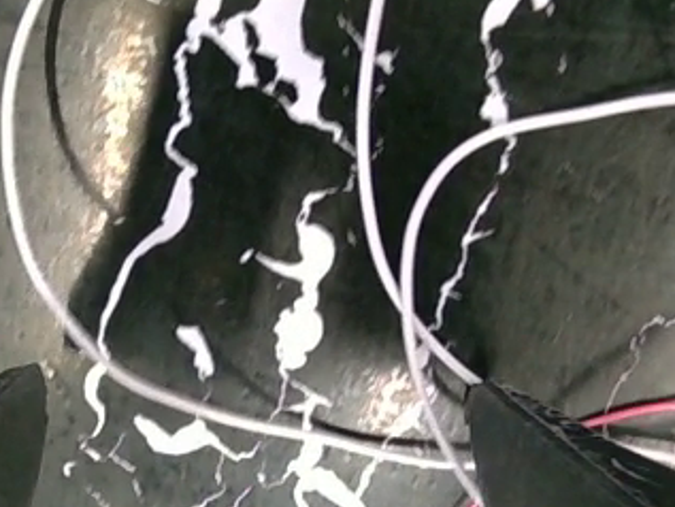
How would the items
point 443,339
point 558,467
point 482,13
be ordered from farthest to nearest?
point 443,339
point 482,13
point 558,467

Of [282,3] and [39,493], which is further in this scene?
[39,493]

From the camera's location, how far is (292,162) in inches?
5.57

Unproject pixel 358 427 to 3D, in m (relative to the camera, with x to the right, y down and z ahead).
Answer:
(0.004, 0.033, 0.159)

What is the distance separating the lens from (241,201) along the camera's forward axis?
14.4 centimetres

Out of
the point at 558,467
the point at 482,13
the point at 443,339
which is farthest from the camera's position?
the point at 443,339

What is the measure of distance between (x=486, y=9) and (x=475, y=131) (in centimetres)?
1.9

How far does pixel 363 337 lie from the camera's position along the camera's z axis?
6.00 inches

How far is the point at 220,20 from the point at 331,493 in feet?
0.305

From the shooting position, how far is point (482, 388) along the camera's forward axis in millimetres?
143

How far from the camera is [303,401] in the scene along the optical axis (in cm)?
15.8

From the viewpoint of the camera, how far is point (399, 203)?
14.3 cm

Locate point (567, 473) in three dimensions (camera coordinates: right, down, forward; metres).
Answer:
(0.029, 0.028, 0.106)

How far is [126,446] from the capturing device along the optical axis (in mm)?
164

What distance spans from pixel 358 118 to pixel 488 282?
3.7cm

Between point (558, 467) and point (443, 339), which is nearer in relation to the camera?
point (558, 467)

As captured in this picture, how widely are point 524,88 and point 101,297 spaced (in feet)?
0.273

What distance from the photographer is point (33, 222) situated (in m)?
0.148

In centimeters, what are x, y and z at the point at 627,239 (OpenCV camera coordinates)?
(4.8, -0.2, 14.3)

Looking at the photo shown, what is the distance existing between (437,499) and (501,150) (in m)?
0.071

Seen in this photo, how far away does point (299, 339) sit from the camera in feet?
0.503

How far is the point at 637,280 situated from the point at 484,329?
27 millimetres

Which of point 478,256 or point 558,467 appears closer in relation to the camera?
point 558,467
